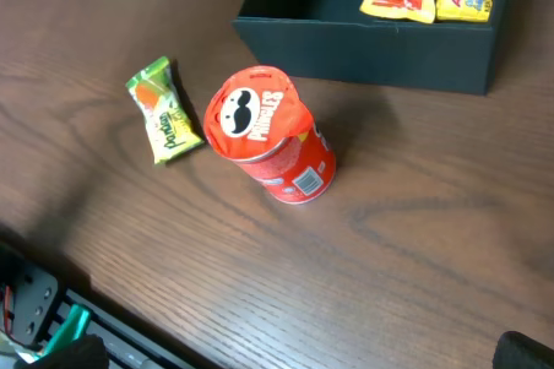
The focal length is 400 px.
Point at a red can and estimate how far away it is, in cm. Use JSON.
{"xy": [262, 133], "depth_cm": 26.2}
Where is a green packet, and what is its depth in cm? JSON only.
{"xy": [150, 86], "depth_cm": 42.4}
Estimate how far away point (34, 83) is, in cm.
53.3
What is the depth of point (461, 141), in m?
0.312
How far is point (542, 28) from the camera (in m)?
0.314
